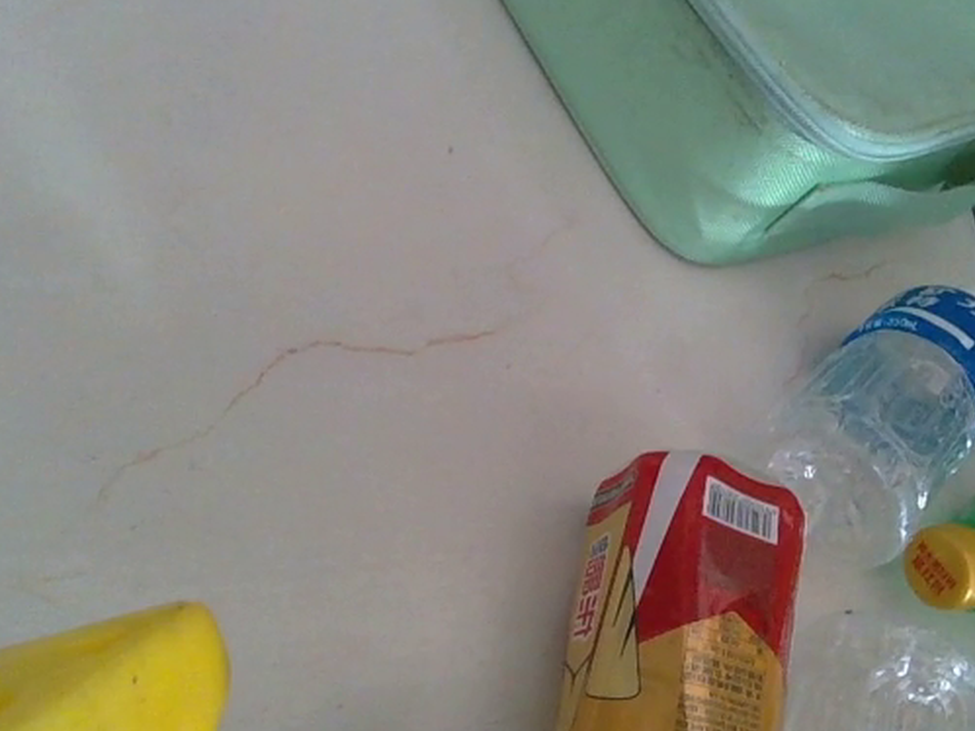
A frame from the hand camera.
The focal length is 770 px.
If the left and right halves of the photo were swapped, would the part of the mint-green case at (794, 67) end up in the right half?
no
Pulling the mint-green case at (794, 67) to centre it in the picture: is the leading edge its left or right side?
left
